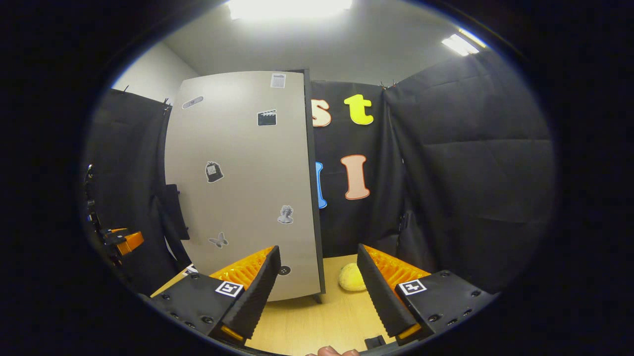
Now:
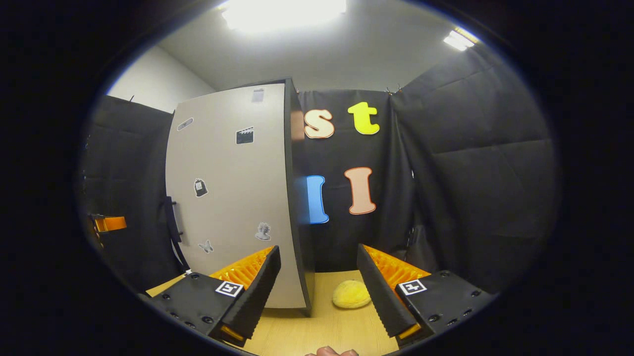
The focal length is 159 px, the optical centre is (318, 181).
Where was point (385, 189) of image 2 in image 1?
[377, 176]
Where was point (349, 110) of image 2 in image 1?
[346, 101]
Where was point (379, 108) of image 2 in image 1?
[373, 100]
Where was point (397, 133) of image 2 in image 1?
[390, 124]
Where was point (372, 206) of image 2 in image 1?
[366, 192]
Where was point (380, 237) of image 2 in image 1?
[373, 221]
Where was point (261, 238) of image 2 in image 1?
[283, 222]
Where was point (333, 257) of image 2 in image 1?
[330, 241]
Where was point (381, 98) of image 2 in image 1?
[375, 91]
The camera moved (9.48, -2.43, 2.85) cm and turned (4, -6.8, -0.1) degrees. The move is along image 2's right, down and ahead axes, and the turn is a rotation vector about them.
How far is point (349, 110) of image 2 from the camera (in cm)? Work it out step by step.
Same point in image 1: (346, 101)
Lens distortion: too large to triangulate
Estimated depth ≈ 92.1 cm
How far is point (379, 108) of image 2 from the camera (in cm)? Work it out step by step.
Same point in image 1: (373, 100)
Lens distortion: too large to triangulate
Estimated depth ≈ 92.5 cm
